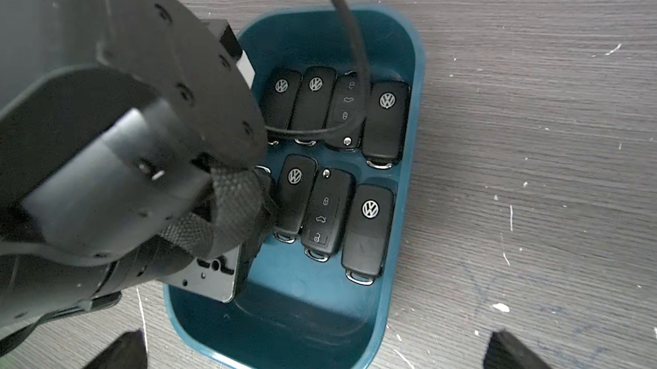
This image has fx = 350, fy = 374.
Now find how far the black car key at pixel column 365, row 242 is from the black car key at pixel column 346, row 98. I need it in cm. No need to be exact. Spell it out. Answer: Eleven centimetres.
